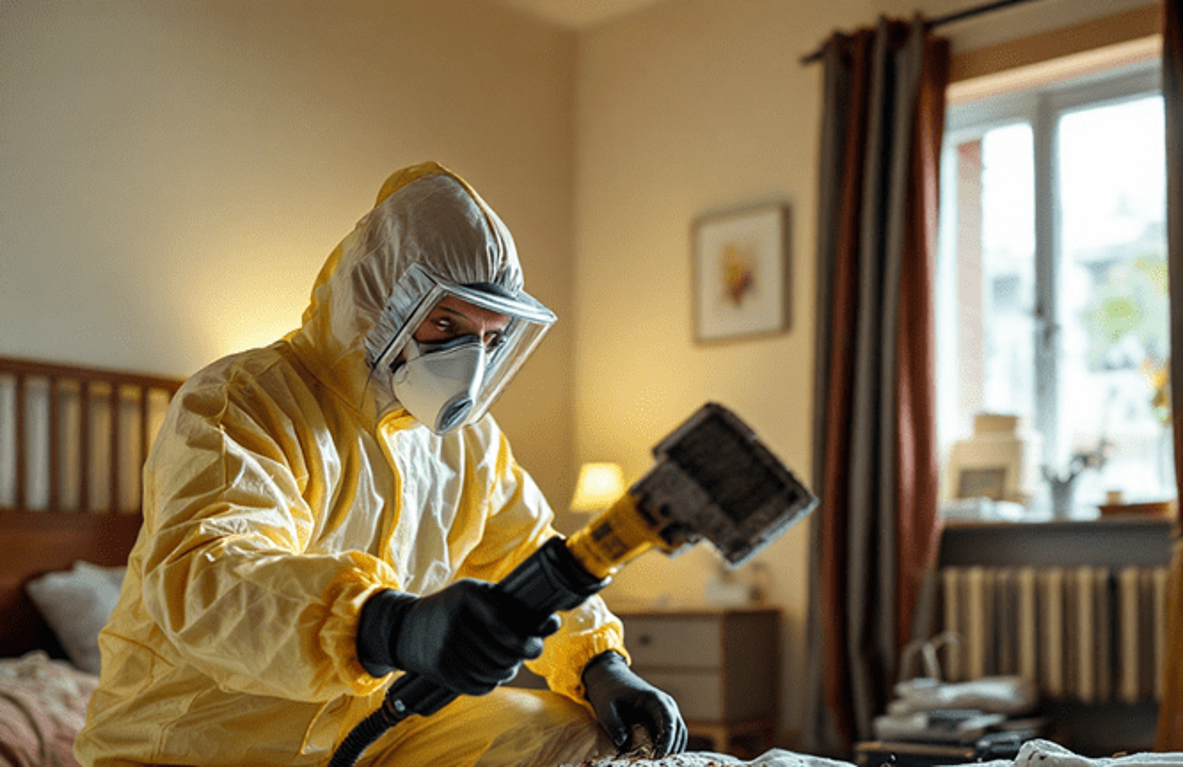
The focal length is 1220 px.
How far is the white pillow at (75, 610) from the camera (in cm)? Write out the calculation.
Opposite edges: (80, 560), (80, 670)
Actual size: about 28.8 cm
Size in the image = 670 - 560 = 110 px
Distance from the camera = focal length * actual size / size in the image = 1220 * 28.8 / 110 = 319.4 cm
